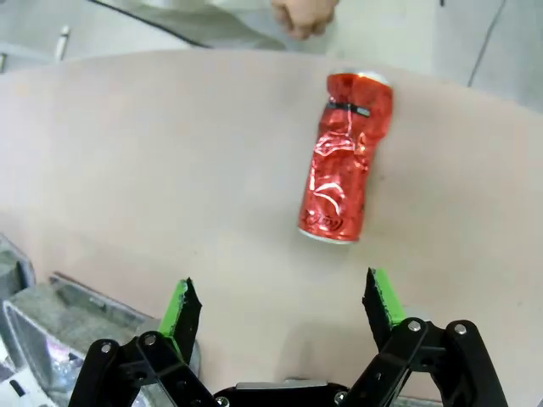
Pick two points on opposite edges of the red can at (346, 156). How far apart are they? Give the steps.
True span: about 4.4 cm
Edges: (313, 150), (372, 162)
Apparent span = sqrt((372 - 313)^2 + (162 - 150)^2) = 60 px
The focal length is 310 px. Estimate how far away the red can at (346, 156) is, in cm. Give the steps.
Distance from the camera = focal length * true span / apparent span = 310 * 4.4 / 60 = 22.7 cm
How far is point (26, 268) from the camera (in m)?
0.416
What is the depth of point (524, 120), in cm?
19.9
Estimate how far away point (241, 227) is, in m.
0.293
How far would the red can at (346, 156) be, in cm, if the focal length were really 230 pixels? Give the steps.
Distance from the camera = focal length * true span / apparent span = 230 * 4.4 / 60 = 16.9 cm
